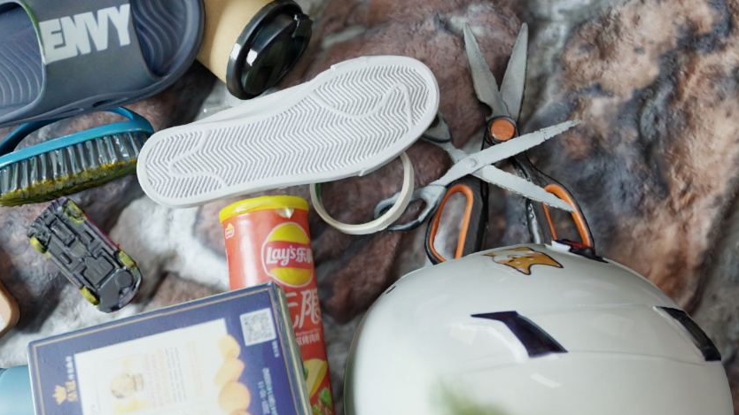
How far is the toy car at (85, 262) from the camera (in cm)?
66.4
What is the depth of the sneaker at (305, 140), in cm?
65.2
